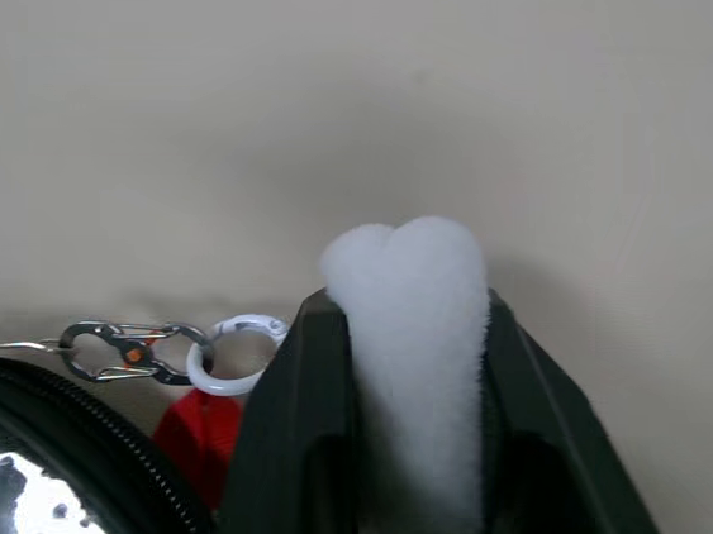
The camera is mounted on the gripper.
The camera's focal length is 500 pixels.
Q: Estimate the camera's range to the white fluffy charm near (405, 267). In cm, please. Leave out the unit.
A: 7.1
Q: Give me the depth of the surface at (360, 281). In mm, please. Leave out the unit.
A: 74
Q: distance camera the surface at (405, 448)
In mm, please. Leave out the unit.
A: 66
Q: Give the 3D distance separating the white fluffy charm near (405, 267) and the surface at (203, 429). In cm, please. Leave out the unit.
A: 6.4
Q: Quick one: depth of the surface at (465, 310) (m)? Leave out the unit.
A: 0.069
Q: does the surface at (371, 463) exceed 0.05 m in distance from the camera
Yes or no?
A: yes
